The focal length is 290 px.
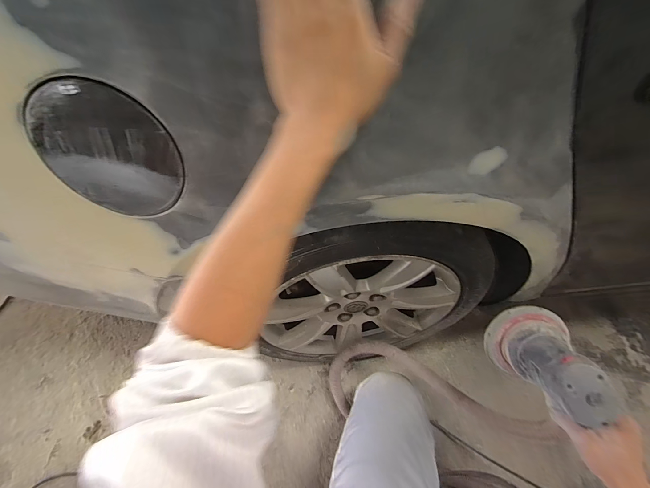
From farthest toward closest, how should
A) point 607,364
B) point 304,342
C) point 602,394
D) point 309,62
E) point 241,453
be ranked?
point 607,364 → point 304,342 → point 602,394 → point 309,62 → point 241,453

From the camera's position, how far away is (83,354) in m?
0.954

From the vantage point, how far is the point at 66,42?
0.261m

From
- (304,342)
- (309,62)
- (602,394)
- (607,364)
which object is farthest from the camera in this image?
(607,364)

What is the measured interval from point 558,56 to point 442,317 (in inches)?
25.05

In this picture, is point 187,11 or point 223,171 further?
point 223,171

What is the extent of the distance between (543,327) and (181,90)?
2.187 ft

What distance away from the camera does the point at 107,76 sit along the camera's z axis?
0.913 feet

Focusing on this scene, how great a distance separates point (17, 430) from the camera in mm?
824

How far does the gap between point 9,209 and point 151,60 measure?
32.3 cm

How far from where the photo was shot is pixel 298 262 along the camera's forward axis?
0.499 m

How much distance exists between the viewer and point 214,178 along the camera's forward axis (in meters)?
0.340

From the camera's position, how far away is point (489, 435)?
865mm

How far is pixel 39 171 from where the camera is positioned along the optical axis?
13.62 inches

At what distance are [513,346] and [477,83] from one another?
1.537 feet

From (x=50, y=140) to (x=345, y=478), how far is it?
28.34 inches

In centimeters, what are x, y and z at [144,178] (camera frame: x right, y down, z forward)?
(-21.8, -7.9, 35.0)

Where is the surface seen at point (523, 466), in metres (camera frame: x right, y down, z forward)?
(0.581, 0.650, 0.848)

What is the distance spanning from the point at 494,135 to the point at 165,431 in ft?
1.345

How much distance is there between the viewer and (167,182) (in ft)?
1.148

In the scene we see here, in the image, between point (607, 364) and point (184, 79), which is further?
point (607, 364)

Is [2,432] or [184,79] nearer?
[184,79]

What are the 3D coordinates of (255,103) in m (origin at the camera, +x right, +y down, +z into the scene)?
(-0.071, -0.144, 0.296)
